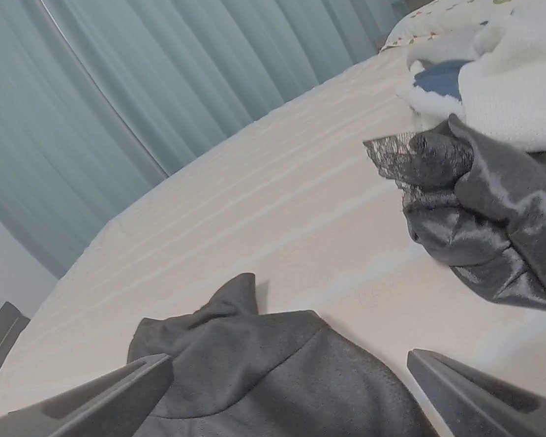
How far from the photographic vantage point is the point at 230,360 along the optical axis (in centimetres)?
13.5

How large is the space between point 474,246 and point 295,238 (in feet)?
0.48

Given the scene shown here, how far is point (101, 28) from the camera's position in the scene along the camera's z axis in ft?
3.26

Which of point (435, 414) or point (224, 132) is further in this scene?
point (224, 132)

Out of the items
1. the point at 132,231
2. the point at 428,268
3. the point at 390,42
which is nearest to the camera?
the point at 428,268

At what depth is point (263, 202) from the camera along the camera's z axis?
0.33 m

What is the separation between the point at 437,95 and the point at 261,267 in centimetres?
19.4

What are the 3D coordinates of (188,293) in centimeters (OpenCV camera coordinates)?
(-8.8, 7.7, 25.2)

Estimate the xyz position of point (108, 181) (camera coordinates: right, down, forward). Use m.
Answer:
(-1.033, -0.237, 1.448)

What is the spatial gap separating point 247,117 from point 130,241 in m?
0.91

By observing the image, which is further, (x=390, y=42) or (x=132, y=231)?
(x=390, y=42)

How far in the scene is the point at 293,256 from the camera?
210 mm

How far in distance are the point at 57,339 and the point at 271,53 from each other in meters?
1.33

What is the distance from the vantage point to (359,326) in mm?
130

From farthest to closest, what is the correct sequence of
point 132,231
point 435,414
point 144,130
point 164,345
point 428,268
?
point 144,130, point 132,231, point 164,345, point 428,268, point 435,414

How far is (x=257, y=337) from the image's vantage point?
135 millimetres

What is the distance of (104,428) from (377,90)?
1.896 feet

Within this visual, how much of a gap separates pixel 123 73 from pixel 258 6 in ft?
2.48

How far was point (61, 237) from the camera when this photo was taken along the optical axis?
170.0 cm

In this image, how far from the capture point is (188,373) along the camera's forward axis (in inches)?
5.71

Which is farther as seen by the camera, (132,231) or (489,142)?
(132,231)

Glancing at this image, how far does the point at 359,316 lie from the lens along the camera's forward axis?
0.14 m

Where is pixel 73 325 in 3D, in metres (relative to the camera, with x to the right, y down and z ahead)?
(-0.375, 0.193, 0.382)
